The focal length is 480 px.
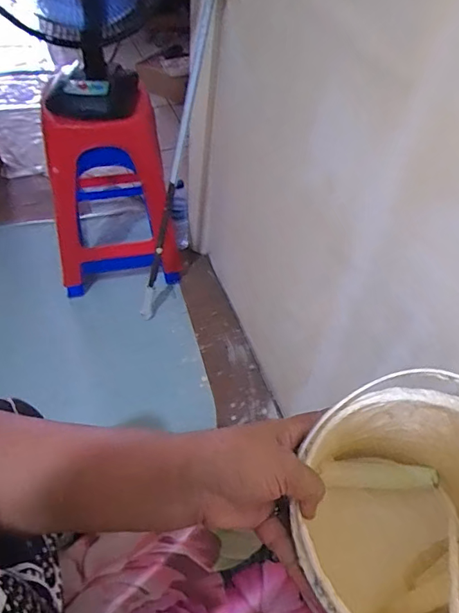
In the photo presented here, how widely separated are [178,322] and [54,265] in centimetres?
36.6

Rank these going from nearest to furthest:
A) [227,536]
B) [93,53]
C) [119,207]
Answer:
[227,536], [93,53], [119,207]

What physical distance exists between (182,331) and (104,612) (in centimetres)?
85.2

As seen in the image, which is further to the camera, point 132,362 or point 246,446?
point 132,362

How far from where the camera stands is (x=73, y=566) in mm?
517

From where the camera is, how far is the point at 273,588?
0.505 metres

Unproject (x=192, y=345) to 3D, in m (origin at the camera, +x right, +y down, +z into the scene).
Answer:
(-0.100, 0.105, 1.282)

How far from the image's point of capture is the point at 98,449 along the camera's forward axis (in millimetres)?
313

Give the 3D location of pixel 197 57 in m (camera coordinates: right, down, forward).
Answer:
(-0.065, -0.509, 0.974)

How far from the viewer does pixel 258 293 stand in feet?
4.151

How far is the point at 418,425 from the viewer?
0.408 meters

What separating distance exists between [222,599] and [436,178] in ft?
1.870

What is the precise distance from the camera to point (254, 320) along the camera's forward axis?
1.281m

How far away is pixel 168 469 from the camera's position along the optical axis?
0.299 metres

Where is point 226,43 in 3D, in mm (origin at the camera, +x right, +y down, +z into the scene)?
(-6, -587, 1063)

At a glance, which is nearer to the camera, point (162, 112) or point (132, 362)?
point (132, 362)

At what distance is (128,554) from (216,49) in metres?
1.032

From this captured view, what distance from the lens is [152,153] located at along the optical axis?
1240 millimetres

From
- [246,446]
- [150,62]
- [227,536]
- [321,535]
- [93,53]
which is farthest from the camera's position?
[150,62]

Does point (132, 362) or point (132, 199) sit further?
point (132, 199)

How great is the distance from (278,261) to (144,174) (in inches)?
18.87

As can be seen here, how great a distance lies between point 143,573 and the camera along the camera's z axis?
0.511 m

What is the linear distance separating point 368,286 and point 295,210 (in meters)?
0.403
